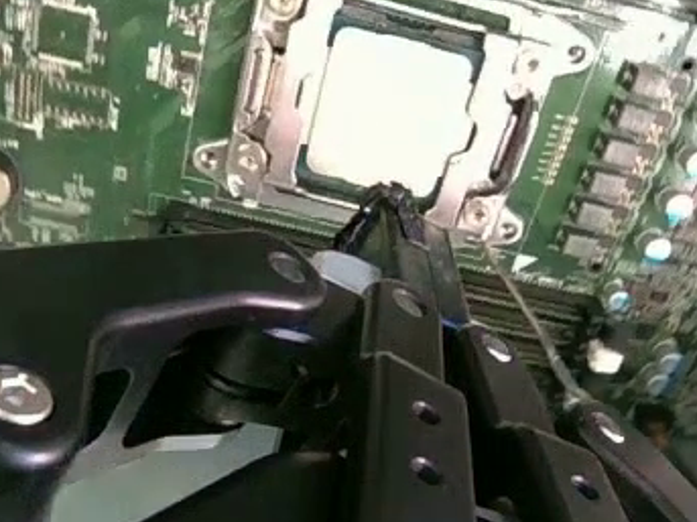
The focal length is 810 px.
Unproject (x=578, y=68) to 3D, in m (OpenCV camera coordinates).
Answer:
(0.065, -0.054, 0.229)

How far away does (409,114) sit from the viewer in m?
0.229

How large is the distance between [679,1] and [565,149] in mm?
49

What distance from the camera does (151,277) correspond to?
9.9 centimetres

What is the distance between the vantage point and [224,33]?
8.93 inches

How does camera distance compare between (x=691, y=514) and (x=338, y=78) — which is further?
(x=338, y=78)

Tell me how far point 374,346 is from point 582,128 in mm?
156

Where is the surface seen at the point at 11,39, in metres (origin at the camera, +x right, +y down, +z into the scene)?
(-0.095, -0.062, 0.228)

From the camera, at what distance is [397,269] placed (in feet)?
0.467

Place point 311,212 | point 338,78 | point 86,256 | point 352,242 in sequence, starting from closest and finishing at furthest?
1. point 86,256
2. point 352,242
3. point 338,78
4. point 311,212

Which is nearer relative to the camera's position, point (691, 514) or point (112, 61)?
point (691, 514)

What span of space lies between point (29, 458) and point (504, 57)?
18.3cm

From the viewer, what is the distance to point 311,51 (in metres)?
0.222

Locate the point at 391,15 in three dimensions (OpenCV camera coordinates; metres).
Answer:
(0.012, -0.067, 0.222)

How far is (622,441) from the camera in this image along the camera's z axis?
0.119 metres

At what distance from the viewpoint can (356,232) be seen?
6.57 inches

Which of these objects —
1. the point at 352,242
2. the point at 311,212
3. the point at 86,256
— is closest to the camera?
the point at 86,256

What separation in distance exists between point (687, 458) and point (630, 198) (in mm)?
97

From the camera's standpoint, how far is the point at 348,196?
244 millimetres

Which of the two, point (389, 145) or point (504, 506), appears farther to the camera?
point (389, 145)

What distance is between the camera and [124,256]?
0.100 m

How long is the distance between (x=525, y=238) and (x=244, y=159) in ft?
0.298

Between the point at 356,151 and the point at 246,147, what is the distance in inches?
1.25
